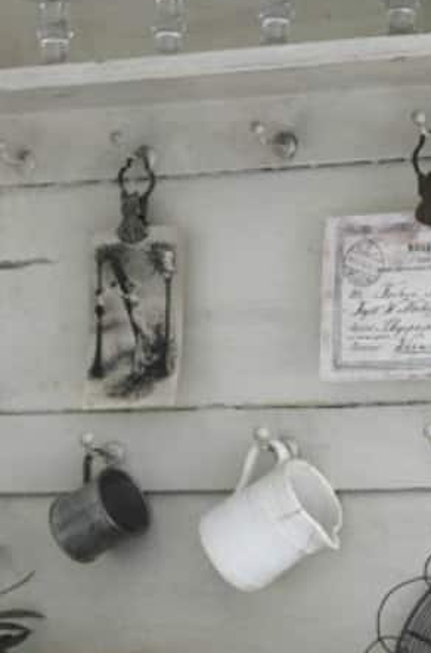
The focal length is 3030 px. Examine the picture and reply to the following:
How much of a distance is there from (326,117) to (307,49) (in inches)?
7.4

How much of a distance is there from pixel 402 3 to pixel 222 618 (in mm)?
612

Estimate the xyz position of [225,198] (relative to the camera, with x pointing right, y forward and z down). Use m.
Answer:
(0.01, 2.94, -0.12)

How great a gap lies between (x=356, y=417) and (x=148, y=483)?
0.78 ft

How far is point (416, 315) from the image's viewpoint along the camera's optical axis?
110 inches

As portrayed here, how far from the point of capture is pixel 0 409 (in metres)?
3.05

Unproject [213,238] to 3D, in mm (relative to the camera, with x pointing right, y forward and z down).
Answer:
(-2, 2940, -85)

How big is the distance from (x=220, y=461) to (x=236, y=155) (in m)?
0.30

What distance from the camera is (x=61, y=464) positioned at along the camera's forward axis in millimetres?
3009

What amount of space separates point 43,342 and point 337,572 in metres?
0.40

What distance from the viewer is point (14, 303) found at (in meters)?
3.05

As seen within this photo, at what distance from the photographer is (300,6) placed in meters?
2.90

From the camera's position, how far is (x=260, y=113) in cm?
291

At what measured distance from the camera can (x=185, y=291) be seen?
9.66 ft

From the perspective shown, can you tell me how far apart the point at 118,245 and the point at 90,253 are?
0.04m

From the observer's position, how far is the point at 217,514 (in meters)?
2.83

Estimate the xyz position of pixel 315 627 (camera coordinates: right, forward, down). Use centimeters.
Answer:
(9, 285, 28)

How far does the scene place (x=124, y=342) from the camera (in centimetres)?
297
